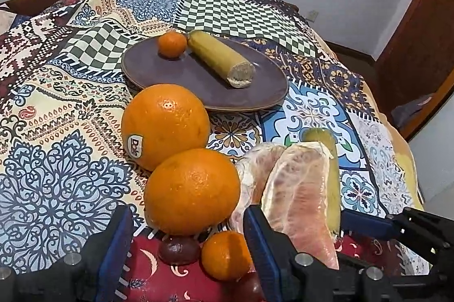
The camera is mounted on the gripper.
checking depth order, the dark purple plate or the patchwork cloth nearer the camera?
The patchwork cloth.
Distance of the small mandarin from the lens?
Around 29.2 cm.
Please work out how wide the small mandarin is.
Around 3.7 cm.
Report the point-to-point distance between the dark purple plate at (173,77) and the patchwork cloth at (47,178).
Around 17.1 cm.
